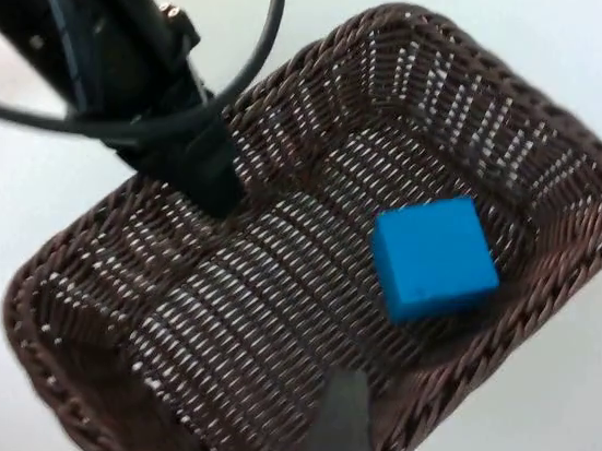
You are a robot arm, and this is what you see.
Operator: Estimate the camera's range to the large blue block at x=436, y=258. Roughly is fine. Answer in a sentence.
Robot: From the viewpoint of this photo, the large blue block at x=436, y=258 is 16 in away.
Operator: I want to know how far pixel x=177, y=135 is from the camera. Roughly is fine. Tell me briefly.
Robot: Pixel x=177, y=135 has a depth from the camera of 13 in.
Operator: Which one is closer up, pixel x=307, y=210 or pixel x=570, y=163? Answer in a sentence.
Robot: Comparing how far pixel x=307, y=210 and pixel x=570, y=163 are from the camera, the nearer is pixel x=570, y=163.
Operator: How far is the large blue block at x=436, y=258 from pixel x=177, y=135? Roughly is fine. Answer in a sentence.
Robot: As the crow flies, the large blue block at x=436, y=258 to pixel x=177, y=135 is 7 in.
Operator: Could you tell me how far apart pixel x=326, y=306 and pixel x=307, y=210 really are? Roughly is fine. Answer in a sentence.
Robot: Measured point to point, pixel x=326, y=306 and pixel x=307, y=210 are 3 in apart.
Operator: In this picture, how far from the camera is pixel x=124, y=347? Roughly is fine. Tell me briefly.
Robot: Pixel x=124, y=347 has a depth from the camera of 18 in.
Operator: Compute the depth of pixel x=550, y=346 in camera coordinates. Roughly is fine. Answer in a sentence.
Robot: From the look of it, pixel x=550, y=346 is 18 in from the camera.
